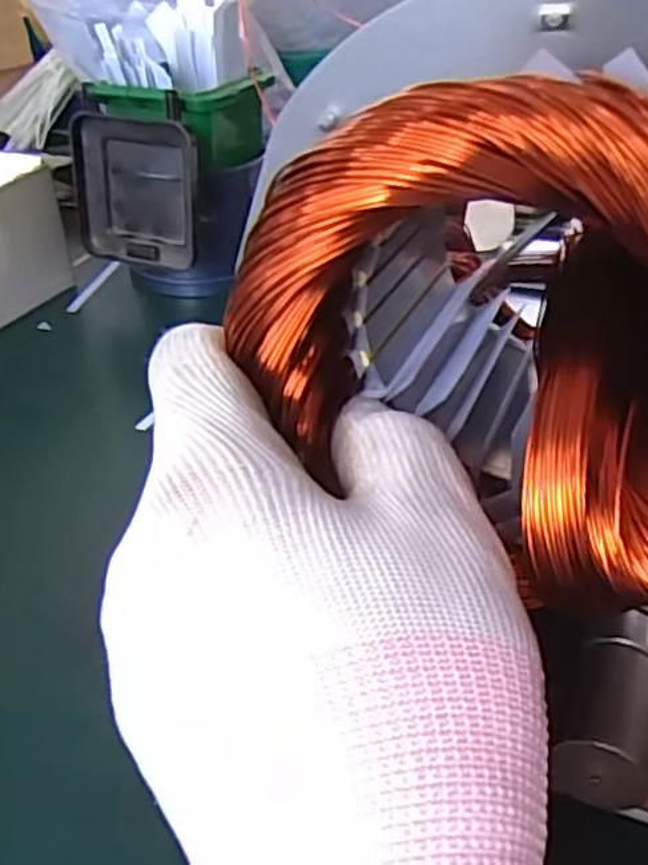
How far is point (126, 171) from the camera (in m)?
0.455
